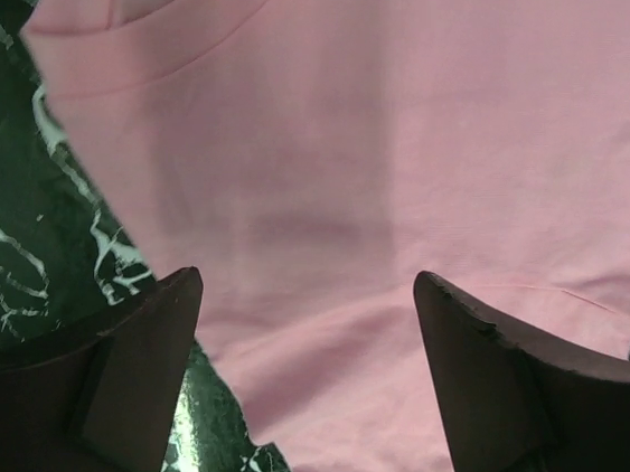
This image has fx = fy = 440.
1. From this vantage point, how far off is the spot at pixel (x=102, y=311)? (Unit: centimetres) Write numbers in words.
Ten centimetres.
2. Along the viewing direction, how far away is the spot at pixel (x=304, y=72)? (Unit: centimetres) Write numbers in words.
Fifteen centimetres.
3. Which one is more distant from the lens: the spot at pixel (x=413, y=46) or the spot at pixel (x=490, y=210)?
The spot at pixel (x=490, y=210).
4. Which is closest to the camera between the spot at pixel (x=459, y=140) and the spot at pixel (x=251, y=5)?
The spot at pixel (x=251, y=5).
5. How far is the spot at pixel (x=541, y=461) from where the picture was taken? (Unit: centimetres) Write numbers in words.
Seven centimetres.
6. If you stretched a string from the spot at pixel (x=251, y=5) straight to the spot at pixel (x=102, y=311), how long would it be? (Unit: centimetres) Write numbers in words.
Eleven centimetres.
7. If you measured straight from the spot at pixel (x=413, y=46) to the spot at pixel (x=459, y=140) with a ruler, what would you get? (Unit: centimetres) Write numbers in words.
Four centimetres.
